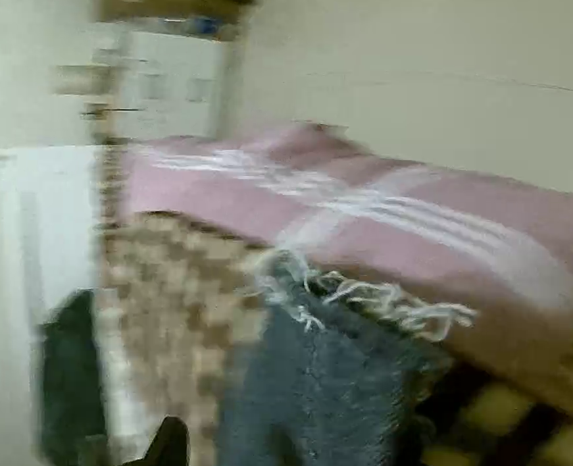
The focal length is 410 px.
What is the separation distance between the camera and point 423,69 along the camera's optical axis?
698 mm

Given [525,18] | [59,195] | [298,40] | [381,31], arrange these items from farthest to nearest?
[59,195]
[298,40]
[381,31]
[525,18]

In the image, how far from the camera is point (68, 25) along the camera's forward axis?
1.430 m

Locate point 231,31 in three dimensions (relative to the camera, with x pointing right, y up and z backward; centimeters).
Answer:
(-20.7, 82.1, -147.3)

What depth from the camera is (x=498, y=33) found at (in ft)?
1.787

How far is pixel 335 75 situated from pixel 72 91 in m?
1.143

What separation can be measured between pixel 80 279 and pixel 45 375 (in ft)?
1.459

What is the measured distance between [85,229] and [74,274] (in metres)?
0.205

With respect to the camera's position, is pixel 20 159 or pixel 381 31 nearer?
pixel 381 31

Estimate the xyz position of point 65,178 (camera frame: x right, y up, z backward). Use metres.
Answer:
(-0.908, 0.268, -1.510)

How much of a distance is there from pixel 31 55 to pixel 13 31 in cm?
16.5

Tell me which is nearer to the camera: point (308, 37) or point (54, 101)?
point (308, 37)

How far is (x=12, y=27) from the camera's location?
1312 millimetres

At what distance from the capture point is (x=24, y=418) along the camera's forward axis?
1666 millimetres

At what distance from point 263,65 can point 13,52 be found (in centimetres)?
111.4

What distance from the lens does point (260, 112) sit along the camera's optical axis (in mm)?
1258

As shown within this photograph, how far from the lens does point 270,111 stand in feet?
3.959

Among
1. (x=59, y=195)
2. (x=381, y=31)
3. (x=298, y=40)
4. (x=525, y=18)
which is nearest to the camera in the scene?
(x=525, y=18)

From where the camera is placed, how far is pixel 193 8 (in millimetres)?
1323

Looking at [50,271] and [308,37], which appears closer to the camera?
[308,37]

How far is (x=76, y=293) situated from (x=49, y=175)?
535 mm

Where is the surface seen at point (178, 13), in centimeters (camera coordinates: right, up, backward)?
(-38.8, 85.9, -134.6)

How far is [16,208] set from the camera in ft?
4.776
